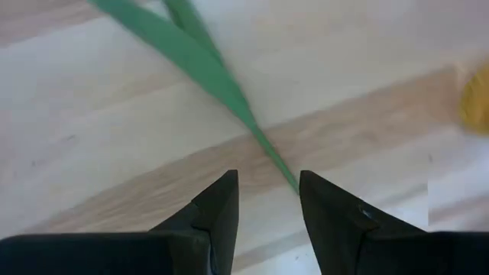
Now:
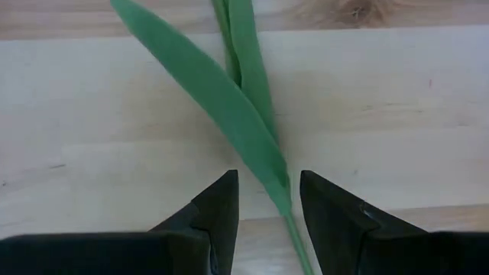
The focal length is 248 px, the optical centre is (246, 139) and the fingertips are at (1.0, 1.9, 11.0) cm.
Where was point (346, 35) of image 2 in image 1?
out of view
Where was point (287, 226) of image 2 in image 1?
[258, 142]
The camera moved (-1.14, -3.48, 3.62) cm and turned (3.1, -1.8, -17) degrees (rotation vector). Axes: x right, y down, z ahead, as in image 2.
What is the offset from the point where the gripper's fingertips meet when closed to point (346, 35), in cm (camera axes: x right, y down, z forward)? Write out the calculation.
In image 1: out of view, so can't triangulate
Depth ≈ 10.3 cm
Right of the camera = (x − centre x) × depth ÷ focal length = (346 − 246) × 10.3 ÷ 248 = 4.2 cm
Down from the camera = (y − centre y) × depth ÷ focal length = (35 − 139) × 10.3 ÷ 248 = -4.3 cm
From the fingertips = (right, down, depth) − fingertips = (4.2, -4.3, 10.3) − (1.0, 1.9, 11.0) = (3.2, -6.2, -0.7) cm
Is that point where the fingertips would close? no
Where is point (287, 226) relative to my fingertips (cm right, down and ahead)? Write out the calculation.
In image 1: (258, 142)
Lens distortion: small
With the camera's turn undone = (258, 142) rotated by (-3.1, 1.8, 17) degrees = (262, 160)
Parallax in y = 160 − 226 = -66 px
Pixels from centre = 160 − 139 = 21 px
Depth = (focal length × move down − pixels from centre × move ahead) ÷ parallax = (248 × (-3.48) − 21 × 3.62) ÷ (-66) = (-863.04 − 76.02) ÷ (-66) = -939.06 ÷ (-66) = 14.2 cm
Right of the camera = (x − centre x) × depth ÷ focal length = (287 − 246) × 14.2 ÷ 248 = 2.3 cm
Down from the camera = (y − centre y) × depth ÷ focal length = (226 − 139) × 14.2 ÷ 248 = 5.0 cm
From the fingertips = (right, down, depth) − fingertips = (2.3, 5.0, 14.2) − (1.0, 1.9, 11.0) = (1.3, 3.1, 3.2) cm
Is that point where the fingertips would close? no
